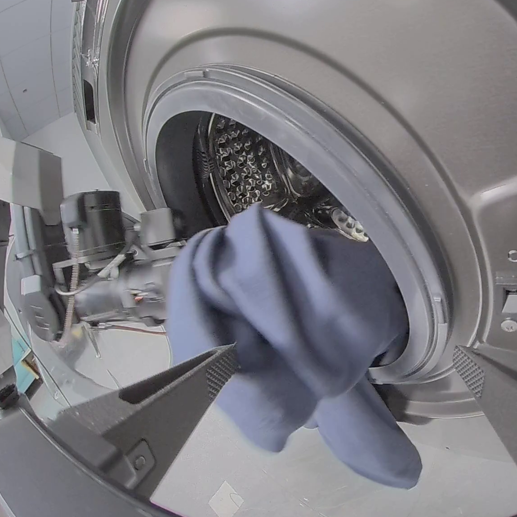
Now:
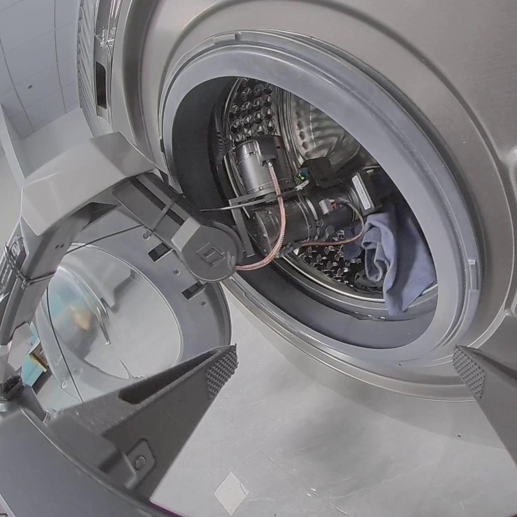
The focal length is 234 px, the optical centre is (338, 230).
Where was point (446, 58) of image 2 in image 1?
[405, 102]
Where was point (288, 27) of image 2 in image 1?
[253, 65]
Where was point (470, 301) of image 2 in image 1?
[440, 332]
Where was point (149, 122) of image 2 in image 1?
[136, 141]
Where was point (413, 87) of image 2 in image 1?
[373, 131]
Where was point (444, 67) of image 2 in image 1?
[403, 111]
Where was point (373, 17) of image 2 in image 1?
[332, 58]
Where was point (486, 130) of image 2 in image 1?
[448, 175]
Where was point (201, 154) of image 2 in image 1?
[186, 174]
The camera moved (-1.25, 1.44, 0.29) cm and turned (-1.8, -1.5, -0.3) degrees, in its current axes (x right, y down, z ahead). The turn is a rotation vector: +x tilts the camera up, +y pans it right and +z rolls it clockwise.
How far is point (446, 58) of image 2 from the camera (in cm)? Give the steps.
Same point in image 1: (405, 102)
Lens distortion: too large to triangulate
Estimated depth ~ 6.3 cm
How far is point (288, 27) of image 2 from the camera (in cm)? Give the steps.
Same point in image 1: (253, 65)
Lens distortion: too large to triangulate
Estimated depth ~ 8.1 cm
